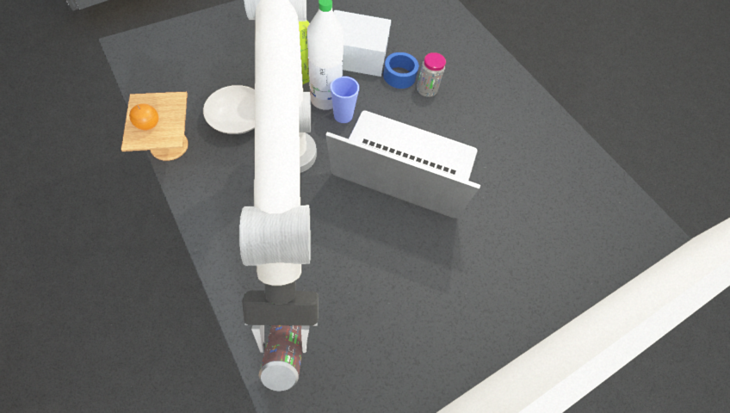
> Estimate how far from the lens the laptop @ [402, 171] is. Answer in centimeters. Reply in plain English.
About 94.3 cm.
> What's the 3D distance the box @ [363, 42] to the surface at [249, 112] in centimeters? Reply in plain English.
About 37.9 cm.
> How far does the surface at [330, 70] lie from the point of view of this shot in centimeters? Reply in plain English.
Its depth is about 109.8 cm.
> what is distance of the jar @ [430, 74] to the camera
Answer in centimeters. Reply in plain English.
Its depth is about 119.3 cm.
> Give the range difference of the box @ [363, 42] relative to the bottle @ [324, 54]. Answer in centimeters. Reply in plain English.
Looks like 18.1 cm.
> What distance is the surface at [409, 142] from the camera at in centimeters? Reply in plain English.
Maybe 117.6 cm.
> Distance of the surface at [157, 166] from camera < 70 cm? Reply YES or NO.
NO
